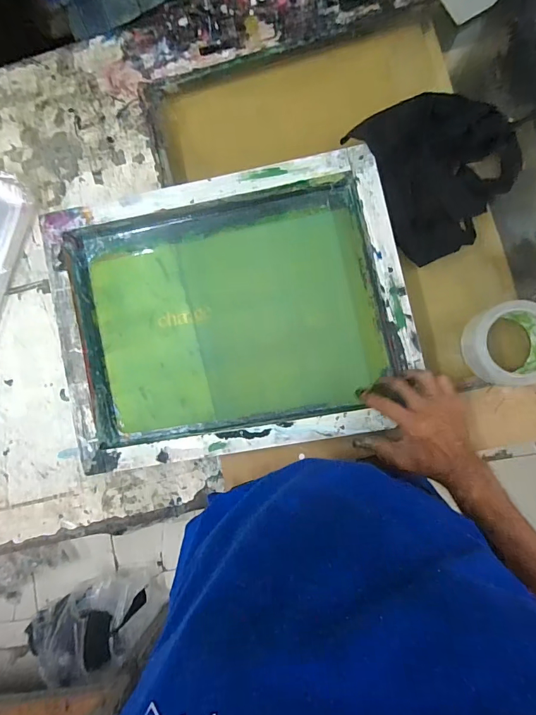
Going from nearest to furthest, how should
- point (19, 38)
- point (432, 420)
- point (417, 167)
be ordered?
point (432, 420) → point (417, 167) → point (19, 38)

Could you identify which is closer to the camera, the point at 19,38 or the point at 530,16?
the point at 530,16

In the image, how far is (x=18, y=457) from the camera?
0.573m

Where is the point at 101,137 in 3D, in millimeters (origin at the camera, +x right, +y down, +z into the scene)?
(-245, -323, 584)

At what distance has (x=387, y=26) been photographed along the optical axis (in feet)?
1.835

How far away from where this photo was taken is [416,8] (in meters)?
0.553

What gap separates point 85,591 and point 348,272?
128.4 centimetres

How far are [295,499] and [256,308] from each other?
0.282 m

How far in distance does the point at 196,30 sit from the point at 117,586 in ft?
4.525

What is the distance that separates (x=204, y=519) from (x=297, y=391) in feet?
0.677

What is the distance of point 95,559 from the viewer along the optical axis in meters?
1.361

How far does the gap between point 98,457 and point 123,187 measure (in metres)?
0.384

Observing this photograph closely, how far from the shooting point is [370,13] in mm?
553

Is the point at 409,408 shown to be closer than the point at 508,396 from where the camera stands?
Yes

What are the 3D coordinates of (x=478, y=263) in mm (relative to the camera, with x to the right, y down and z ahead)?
(300, -134, 565)

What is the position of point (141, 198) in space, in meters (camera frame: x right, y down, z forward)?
(-0.171, -0.215, 0.538)

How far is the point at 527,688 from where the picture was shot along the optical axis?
21.5 cm

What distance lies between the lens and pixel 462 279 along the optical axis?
57.0 cm

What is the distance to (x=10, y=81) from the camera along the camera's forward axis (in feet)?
1.964

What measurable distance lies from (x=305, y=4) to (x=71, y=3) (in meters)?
0.485

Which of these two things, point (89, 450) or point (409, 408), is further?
point (89, 450)

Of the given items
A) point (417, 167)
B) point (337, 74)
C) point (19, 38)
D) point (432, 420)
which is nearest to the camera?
point (432, 420)

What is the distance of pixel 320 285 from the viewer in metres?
0.555
